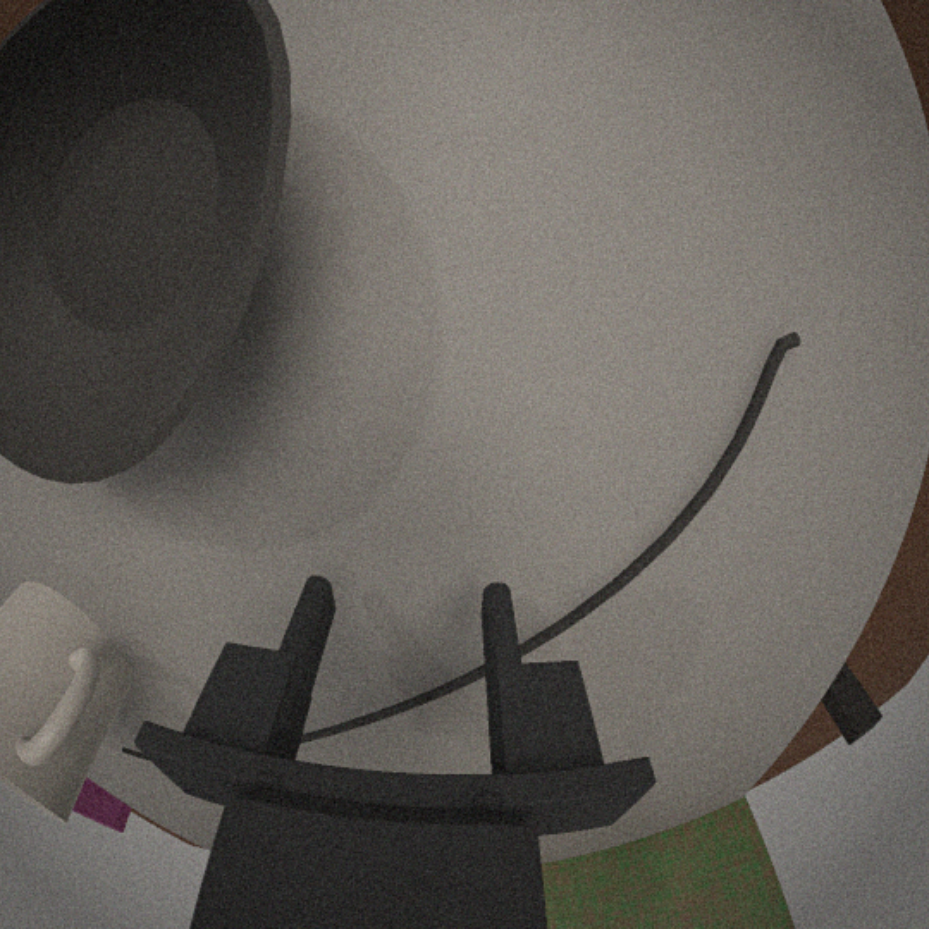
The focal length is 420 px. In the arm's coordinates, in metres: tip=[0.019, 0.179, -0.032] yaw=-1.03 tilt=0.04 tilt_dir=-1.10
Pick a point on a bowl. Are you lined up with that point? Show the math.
Bowl: at (107, 226)
Spot straight below the gripper: (409, 557)
Gap right in the picture ≈ -0.081 m
Gap up in the picture ≈ 0.102 m
Picture right, in the arm's axes = (cos(yaw), sin(yaw)) = (cos(-1.03), sin(-1.03)) = (0.515, -0.857)
Picture up, in the arm's axes = (-sin(yaw), cos(yaw)) = (0.857, 0.515)
Move = gap right · picture right + gap up · picture up = -0.081 · (0.515, -0.857) + 0.102 · (0.857, 0.515) = (0.046, 0.122) m
New position = tip + move = (0.019, 0.179) + (0.046, 0.122) = (0.065, 0.301) m
Distance to move = √(0.046² + 0.122²) = 0.130 m
Lined up (within 0.02 m)? 0.130 ≥ 0.02, so no
